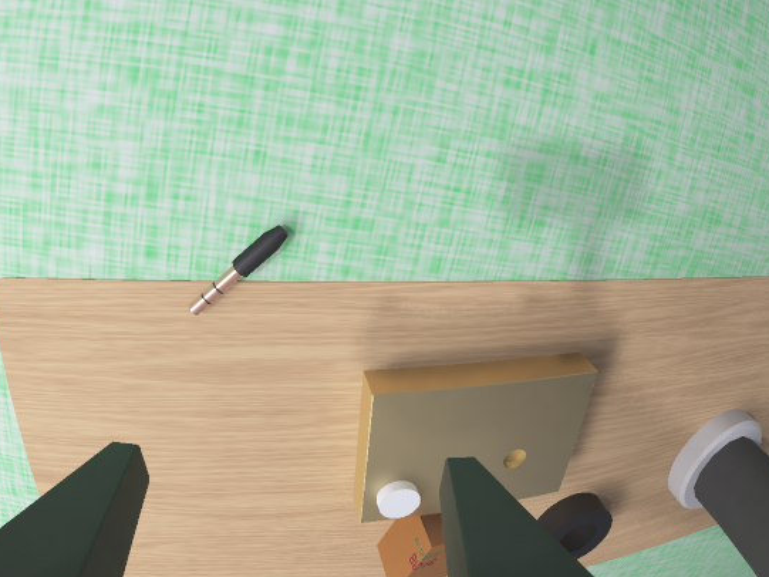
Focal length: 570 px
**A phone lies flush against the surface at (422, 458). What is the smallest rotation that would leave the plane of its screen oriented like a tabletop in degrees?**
0

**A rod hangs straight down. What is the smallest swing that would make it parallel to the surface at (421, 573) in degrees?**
68

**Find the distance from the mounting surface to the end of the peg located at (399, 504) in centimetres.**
0.7

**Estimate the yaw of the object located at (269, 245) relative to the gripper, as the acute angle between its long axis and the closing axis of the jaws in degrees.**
41

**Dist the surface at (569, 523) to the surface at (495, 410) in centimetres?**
14.1

